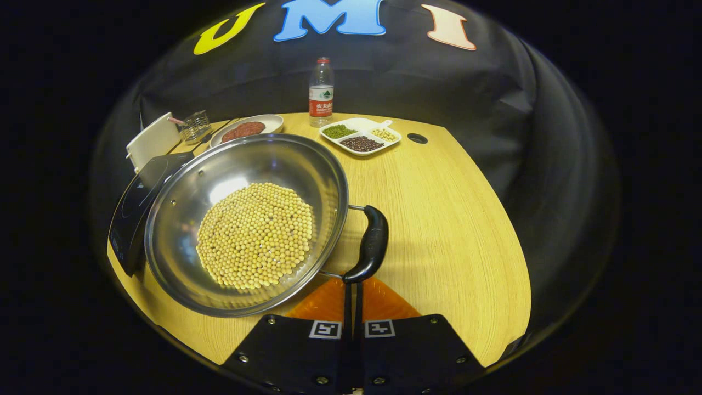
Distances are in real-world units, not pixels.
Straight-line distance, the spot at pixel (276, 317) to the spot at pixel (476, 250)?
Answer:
about 24.8 cm
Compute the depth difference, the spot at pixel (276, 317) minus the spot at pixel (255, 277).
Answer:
about -8.3 cm
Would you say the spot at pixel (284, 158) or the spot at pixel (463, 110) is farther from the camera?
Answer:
the spot at pixel (463, 110)
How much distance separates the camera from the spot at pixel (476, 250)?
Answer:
about 19.1 cm
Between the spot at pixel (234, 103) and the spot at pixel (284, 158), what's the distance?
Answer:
about 52.0 cm
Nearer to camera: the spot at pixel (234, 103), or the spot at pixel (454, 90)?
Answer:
the spot at pixel (454, 90)
